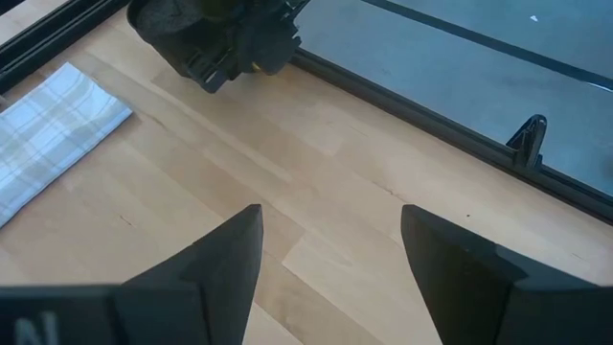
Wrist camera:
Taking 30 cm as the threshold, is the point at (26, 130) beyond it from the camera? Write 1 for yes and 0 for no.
1

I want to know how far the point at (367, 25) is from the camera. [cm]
173.9 cm

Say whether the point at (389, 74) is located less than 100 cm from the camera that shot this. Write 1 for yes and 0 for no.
0

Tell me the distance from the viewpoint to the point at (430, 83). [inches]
58.7 in

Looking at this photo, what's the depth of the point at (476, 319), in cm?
6.7 cm

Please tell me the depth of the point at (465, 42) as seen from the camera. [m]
1.600 m

